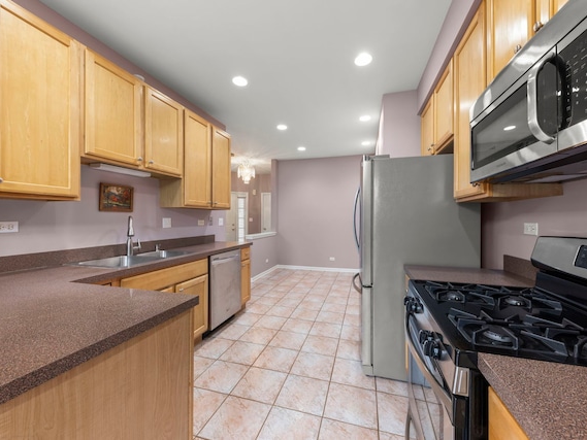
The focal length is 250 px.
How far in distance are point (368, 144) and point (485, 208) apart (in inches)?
126

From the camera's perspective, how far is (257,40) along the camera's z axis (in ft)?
6.74

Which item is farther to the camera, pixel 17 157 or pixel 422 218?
pixel 422 218

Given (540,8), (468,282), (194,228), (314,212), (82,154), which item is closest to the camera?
(540,8)

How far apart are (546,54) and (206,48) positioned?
225 centimetres

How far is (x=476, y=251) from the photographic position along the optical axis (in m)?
1.77

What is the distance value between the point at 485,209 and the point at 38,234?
10.6ft

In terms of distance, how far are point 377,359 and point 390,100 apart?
105 inches

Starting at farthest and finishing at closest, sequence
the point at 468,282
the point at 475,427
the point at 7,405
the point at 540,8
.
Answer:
the point at 468,282 → the point at 540,8 → the point at 475,427 → the point at 7,405

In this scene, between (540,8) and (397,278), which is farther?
(397,278)

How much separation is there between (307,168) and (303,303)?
3.31 m

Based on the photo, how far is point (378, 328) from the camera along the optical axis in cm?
192

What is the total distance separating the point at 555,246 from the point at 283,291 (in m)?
3.55

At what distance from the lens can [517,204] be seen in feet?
5.06

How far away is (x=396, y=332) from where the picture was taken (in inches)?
74.2

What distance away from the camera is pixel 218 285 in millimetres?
2670

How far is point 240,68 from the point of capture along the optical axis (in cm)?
243

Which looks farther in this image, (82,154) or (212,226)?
(212,226)

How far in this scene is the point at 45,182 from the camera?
1.51 metres

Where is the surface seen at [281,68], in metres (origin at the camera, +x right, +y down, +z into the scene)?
(-0.12, -1.46, 2.43)

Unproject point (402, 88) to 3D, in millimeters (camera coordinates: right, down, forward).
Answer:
(1201, -1447, 2759)

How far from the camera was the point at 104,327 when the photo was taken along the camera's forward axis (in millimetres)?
798

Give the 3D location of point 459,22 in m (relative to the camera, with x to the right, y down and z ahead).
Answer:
(1.06, -1.26, 1.60)
